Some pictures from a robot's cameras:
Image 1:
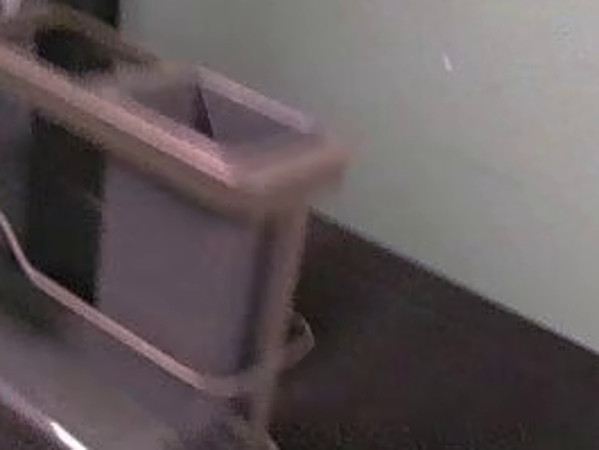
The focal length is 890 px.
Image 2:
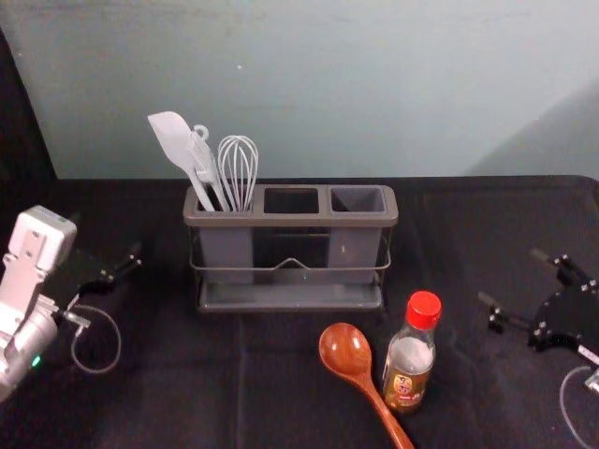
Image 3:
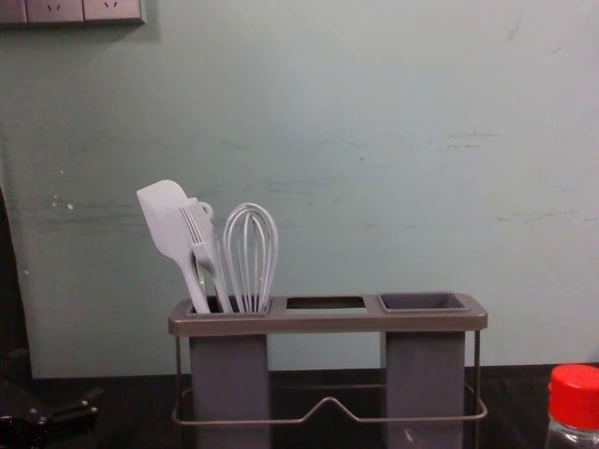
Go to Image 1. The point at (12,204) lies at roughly 42.1 cm from the camera.
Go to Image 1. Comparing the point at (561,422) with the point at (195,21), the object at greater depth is the point at (195,21).
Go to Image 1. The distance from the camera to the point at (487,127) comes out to 84.1 cm.
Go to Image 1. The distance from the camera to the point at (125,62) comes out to 36.5 cm.
